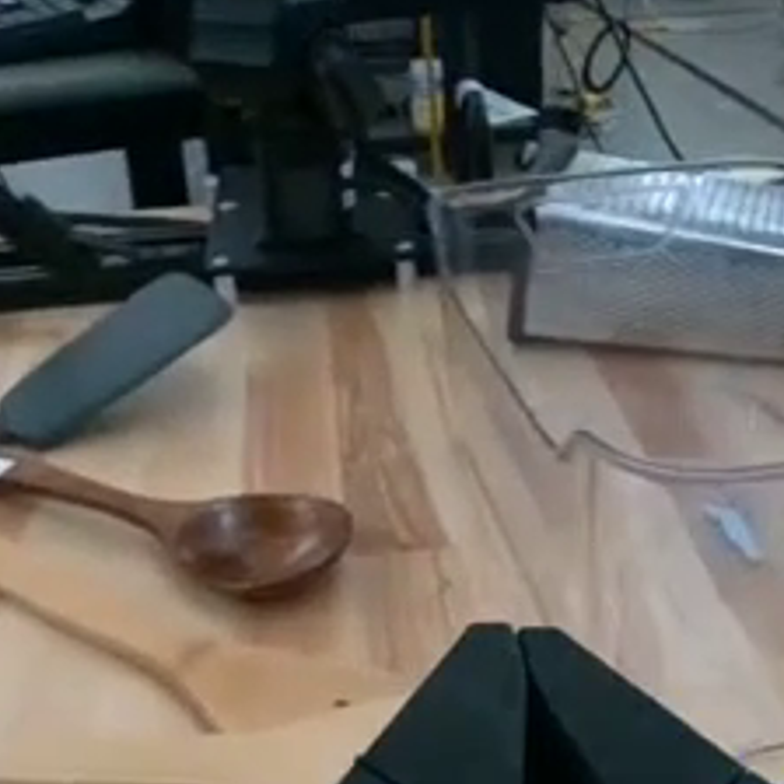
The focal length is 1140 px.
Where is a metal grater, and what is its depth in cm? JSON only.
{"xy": [684, 264], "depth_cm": 55.3}
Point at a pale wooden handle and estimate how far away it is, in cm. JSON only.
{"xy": [117, 624], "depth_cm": 40.0}
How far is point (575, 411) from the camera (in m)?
0.535
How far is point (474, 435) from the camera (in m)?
0.521
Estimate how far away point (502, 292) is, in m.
0.656
